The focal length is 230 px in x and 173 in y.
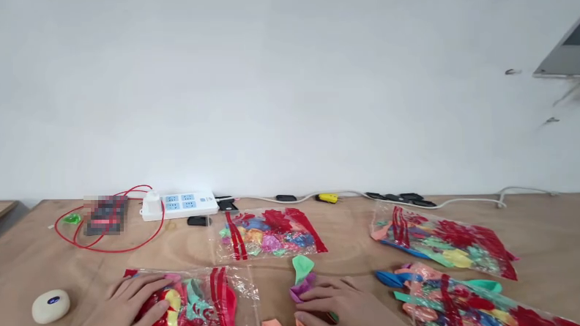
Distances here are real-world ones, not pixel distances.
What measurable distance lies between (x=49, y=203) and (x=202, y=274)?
51.2cm

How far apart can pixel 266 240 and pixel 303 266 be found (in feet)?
0.300

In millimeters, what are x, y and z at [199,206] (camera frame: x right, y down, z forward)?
(-223, 145, 544)

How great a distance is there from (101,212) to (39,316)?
0.299 m

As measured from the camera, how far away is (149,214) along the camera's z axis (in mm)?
480

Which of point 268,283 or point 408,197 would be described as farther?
point 408,197

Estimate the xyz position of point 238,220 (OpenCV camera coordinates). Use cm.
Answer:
(-11.3, 17.4, 50.8)

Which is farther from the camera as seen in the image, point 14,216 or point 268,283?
point 14,216

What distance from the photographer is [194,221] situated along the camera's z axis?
1.674ft

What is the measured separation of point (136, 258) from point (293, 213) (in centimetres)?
37.6

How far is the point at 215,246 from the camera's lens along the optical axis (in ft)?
1.476

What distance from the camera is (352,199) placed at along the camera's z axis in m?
0.753

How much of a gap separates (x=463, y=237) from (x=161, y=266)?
636 mm

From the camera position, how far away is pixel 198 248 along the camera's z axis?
441mm

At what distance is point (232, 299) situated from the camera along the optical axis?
34.8 cm

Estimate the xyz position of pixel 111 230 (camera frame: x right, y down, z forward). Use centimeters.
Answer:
(-42.1, 21.5, 45.1)

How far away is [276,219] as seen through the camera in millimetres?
528

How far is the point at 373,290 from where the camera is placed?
0.458 m

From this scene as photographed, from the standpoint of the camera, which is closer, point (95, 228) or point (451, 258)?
point (95, 228)

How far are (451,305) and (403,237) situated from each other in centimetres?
16.4

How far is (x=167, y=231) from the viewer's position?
0.471 m
